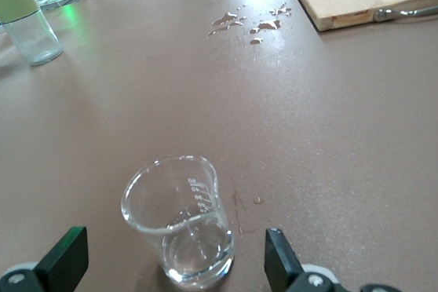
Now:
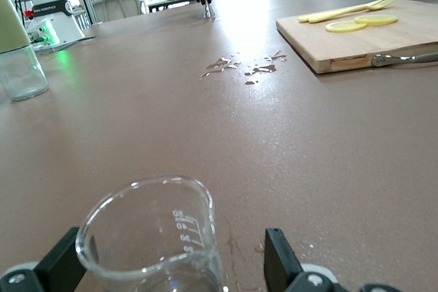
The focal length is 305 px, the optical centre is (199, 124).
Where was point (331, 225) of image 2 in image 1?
[315, 181]
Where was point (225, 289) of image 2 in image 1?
[229, 232]
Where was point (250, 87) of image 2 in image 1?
[254, 47]
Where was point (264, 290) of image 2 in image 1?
[260, 232]
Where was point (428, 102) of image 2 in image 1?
[418, 62]
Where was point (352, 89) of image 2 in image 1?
[350, 48]
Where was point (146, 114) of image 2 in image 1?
[158, 78]
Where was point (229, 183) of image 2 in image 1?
[234, 146]
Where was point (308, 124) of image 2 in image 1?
[306, 87]
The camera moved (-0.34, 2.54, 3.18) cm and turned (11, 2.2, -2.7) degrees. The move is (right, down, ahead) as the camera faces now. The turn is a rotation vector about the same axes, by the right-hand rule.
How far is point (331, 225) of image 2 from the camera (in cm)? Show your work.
Same point in image 1: (315, 181)
Lens distortion: small
Corrected for the turn = (315, 181) rotated by (-11, -2.2, 2.7) degrees = (304, 249)
Parallax in x = 304 - 331 = -27 px
Pixels from centre = 304 - 199 = 105 px
Depth = (focal length * move right - pixels from centre * move ahead) / parallax = (305 * (-0.34) - 105 * 3.18) / (-27) = (-103.7 - 333.9) / (-27) = -437.6 / (-27) = 16.2 cm
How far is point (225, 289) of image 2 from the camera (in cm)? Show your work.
Same point in image 1: (229, 232)
Lens distortion: small
Corrected for the turn = (229, 232) rotated by (-11, -2.2, 2.7) degrees = (212, 304)
Parallax in y = 304 - 289 = 15 px
Pixels from centre = 304 - 124 = 180 px
Depth = (focal length * move down - pixels from centre * move ahead) / parallax = (305 * 2.54 - 180 * 3.18) / 15 = (774.7 - 572.4) / 15 = 202.3 / 15 = 13.5 cm
